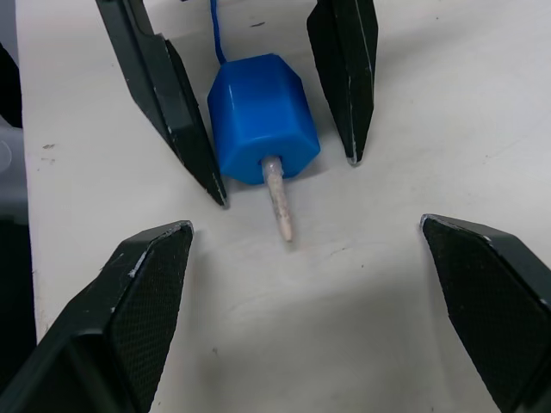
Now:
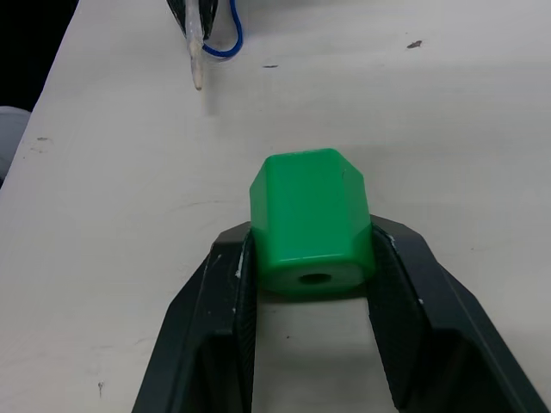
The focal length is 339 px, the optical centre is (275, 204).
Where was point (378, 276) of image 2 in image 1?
on the gripper
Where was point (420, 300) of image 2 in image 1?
on the gripper
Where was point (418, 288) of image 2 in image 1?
on the gripper
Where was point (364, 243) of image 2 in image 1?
on the gripper
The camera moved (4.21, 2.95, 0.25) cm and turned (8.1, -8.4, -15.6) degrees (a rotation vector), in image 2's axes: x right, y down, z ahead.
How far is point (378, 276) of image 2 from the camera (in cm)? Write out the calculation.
Same point in image 1: it moves with the camera, so can't triangulate
Depth ~ 7.7 cm
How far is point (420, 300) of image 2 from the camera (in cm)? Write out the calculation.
Same point in image 1: it moves with the camera, so can't triangulate
Depth ~ 6.1 cm
